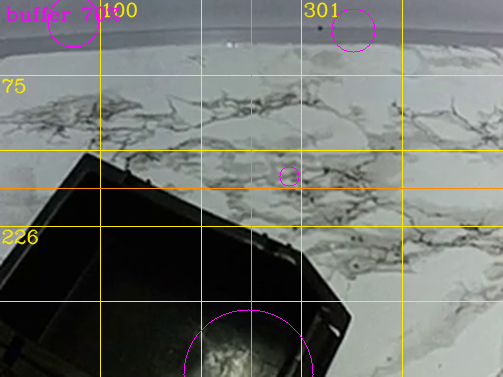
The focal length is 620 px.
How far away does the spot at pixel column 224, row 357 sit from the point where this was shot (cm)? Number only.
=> 37.7
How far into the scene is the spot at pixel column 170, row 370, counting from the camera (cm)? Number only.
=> 37.0
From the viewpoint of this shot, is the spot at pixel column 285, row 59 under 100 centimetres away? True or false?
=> True
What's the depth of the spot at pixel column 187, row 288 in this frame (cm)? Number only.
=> 39.9
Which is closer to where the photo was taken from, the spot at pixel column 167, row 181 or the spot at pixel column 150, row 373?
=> spot at pixel column 150, row 373
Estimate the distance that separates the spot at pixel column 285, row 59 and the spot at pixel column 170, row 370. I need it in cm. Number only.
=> 27.8
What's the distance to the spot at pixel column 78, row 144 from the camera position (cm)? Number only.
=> 46.1
